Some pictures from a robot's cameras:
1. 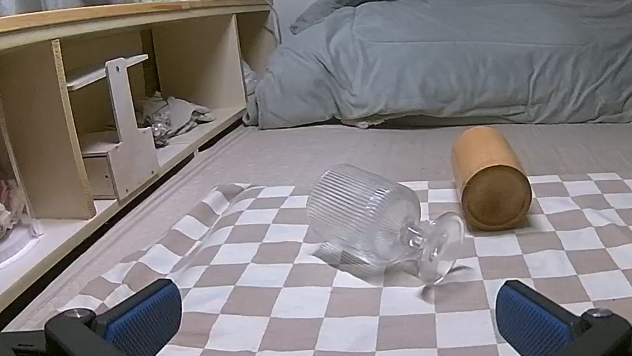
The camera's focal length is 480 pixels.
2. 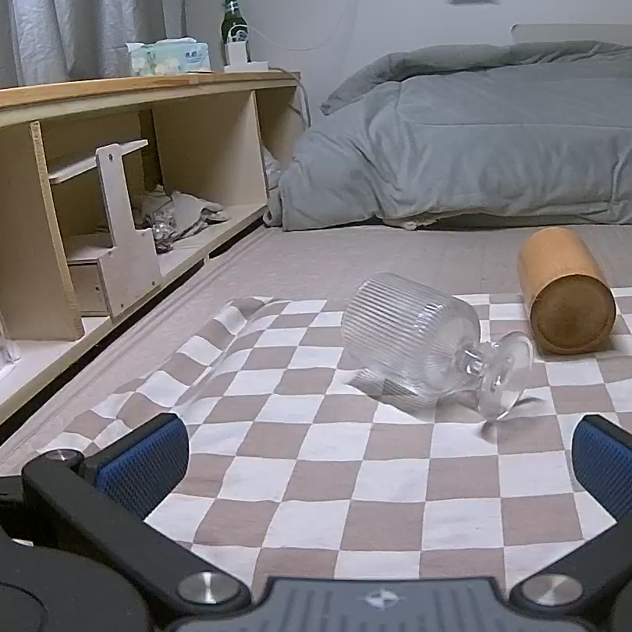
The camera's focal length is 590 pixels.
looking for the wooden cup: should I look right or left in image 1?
Right.
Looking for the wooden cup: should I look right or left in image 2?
Right.
